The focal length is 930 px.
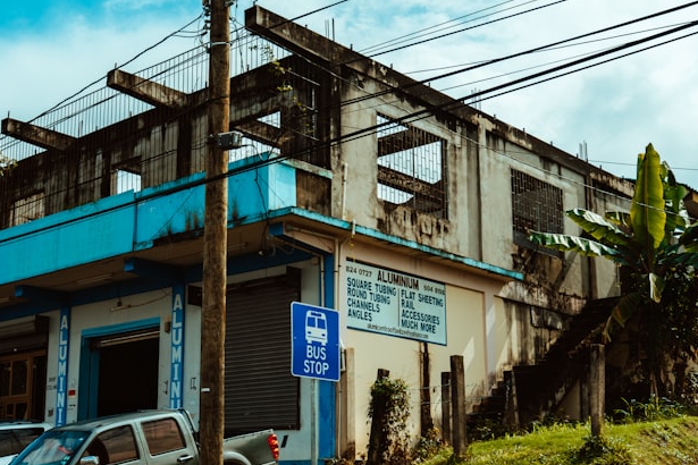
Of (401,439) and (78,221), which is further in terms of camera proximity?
(78,221)

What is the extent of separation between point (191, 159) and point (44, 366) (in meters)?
6.91

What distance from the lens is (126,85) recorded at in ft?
55.6

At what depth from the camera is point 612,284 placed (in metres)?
23.4

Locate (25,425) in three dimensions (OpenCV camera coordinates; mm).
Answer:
(-5391, 3220, 14907)

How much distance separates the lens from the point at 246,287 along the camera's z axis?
17.0 metres

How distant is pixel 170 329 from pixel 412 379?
16.1 feet

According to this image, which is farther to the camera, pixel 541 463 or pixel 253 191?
pixel 253 191

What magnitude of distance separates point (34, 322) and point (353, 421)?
9.30 m

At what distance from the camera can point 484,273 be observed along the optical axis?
18.8m

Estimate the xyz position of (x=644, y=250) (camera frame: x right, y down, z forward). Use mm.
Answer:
(5539, 355, 18132)

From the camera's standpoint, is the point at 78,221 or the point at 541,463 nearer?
the point at 541,463

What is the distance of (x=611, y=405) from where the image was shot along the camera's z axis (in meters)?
18.4

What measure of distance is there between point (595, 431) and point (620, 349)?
9.12 meters

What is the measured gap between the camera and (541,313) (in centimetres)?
2056

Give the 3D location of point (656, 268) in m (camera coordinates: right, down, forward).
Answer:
(5.82, 0.70, 18.26)

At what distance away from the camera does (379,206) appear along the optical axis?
16.7 m

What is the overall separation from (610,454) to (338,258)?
21.2 feet

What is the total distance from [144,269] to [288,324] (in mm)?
3153

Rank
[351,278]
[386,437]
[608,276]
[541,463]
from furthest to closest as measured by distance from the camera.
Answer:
1. [608,276]
2. [351,278]
3. [386,437]
4. [541,463]

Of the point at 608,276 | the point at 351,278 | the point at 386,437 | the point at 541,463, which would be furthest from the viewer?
the point at 608,276

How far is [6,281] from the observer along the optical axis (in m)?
19.0

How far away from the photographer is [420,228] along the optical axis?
17448 mm
